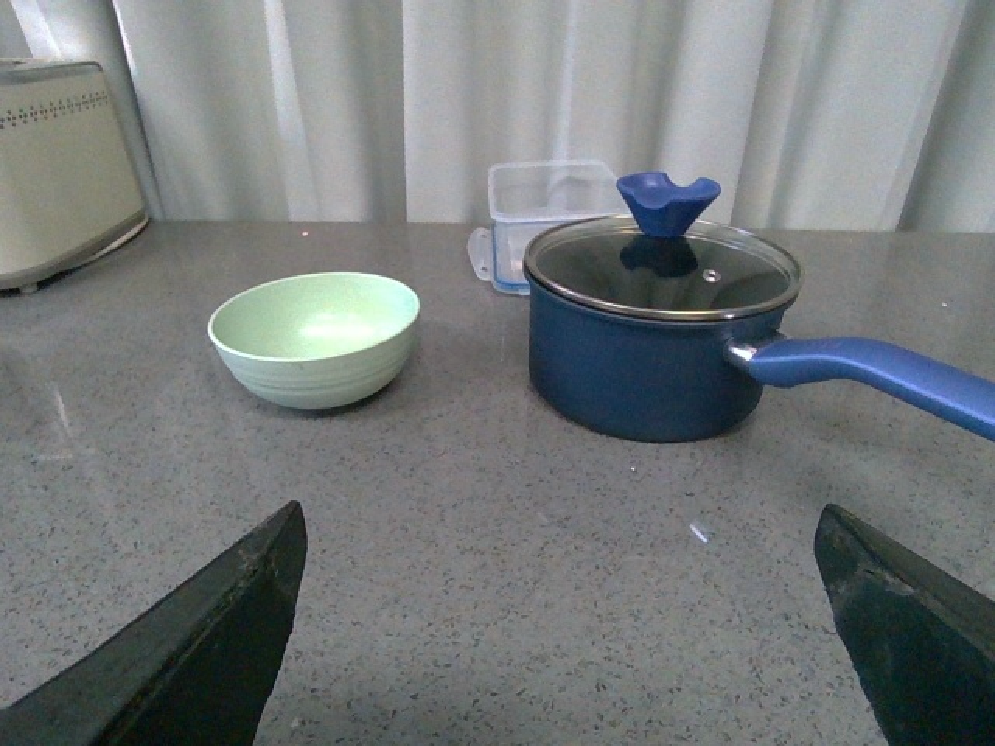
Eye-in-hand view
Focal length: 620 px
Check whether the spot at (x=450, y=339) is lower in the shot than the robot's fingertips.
no
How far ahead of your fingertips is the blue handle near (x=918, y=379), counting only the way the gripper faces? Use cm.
14.6
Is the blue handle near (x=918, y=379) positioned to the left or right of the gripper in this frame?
right
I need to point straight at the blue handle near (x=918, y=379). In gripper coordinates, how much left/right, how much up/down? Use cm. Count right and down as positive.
[16.6, 5.8]
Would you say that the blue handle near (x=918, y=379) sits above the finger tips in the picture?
yes
